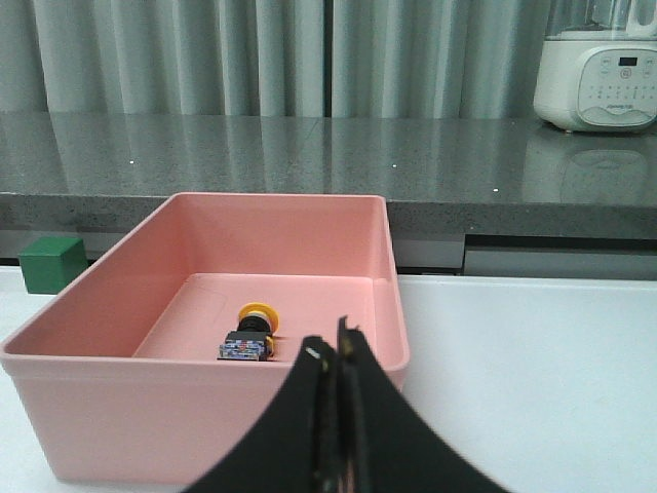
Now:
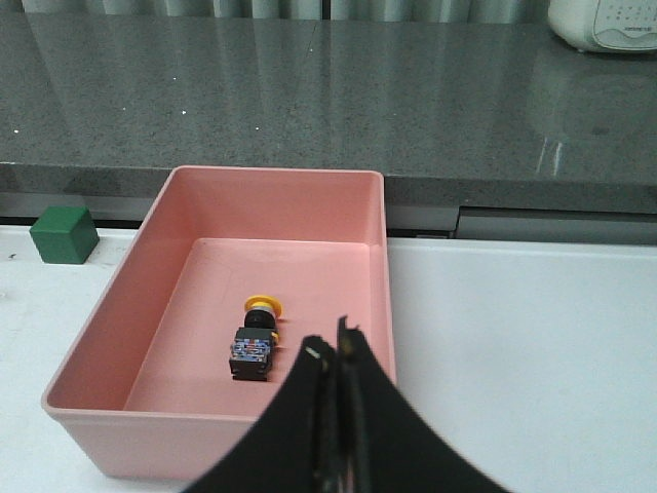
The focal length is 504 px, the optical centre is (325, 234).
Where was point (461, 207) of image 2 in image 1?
[467, 238]
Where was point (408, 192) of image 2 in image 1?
[411, 219]
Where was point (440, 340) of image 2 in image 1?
[456, 355]
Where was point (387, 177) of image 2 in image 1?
[389, 202]
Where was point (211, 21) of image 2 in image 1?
[221, 117]
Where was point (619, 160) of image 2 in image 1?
[622, 192]
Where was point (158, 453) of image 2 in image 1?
[125, 431]
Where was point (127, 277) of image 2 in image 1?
[114, 268]
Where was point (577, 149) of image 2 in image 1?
[578, 186]
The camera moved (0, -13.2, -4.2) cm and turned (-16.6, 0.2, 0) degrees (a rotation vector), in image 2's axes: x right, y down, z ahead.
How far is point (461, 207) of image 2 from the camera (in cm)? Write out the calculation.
In image 1: (467, 238)
Lens distortion: small
Corrected for the turn = (467, 238) rotated by (16.6, -0.2, 0) degrees = (471, 88)
Parallax in y = 88 - 207 = -119 px
Pixels from centre = 88 - 234 = -146 px
Depth = (focal length * move down - pixels from centre * move ahead) / parallax = (504 * (-13.2) - (-146) * (-4.2)) / (-119) = (-6652.8 - 613.2) / (-119) = -7266 / (-119) = 61.1 cm
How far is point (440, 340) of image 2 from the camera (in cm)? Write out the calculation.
In image 1: (456, 355)
Lens distortion: small
Corrected for the turn = (456, 355) rotated by (16.6, -0.2, 0) degrees = (451, 207)
Parallax in y = 207 - 340 = -133 px
Pixels from centre = 207 - 234 = -27 px
Depth = (focal length * move down - pixels from centre * move ahead) / parallax = (504 * (-13.2) - (-27) * (-4.2)) / (-133) = (-6652.8 - 113.4) / (-133) = -6766.2 / (-133) = 50.9 cm
